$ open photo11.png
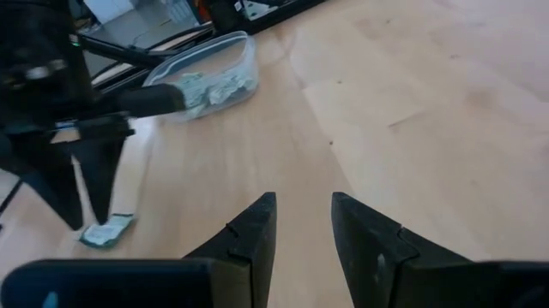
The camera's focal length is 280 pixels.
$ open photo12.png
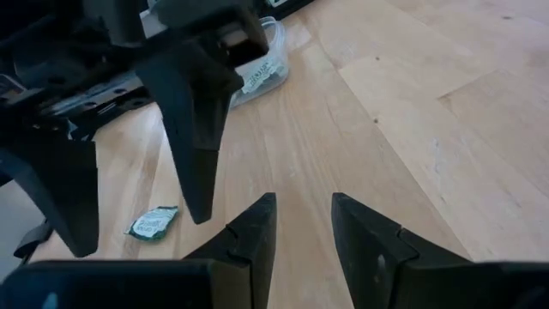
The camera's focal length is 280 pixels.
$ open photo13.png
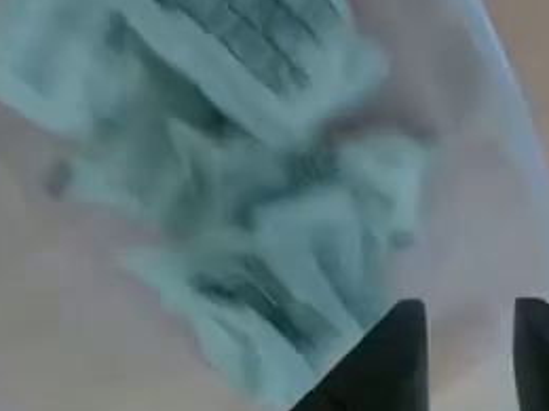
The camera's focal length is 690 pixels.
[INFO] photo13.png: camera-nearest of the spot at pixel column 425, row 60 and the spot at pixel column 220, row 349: The spot at pixel column 425, row 60.
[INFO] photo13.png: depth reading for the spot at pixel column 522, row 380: 9.4 centimetres.
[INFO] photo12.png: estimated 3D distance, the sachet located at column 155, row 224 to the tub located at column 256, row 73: 19.3 centimetres.
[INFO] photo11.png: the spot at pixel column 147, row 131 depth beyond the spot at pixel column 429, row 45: 9.9 centimetres.
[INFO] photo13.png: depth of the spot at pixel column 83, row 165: 13.6 centimetres.
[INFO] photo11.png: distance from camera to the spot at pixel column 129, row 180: 30.8 centimetres.
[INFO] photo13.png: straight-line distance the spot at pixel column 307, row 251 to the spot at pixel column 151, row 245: 3.2 centimetres.
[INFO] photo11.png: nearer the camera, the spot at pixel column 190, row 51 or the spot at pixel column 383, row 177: The spot at pixel column 383, row 177.
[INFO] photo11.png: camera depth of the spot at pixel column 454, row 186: 17.1 centimetres.
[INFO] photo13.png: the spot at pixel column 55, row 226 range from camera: 14.5 centimetres.
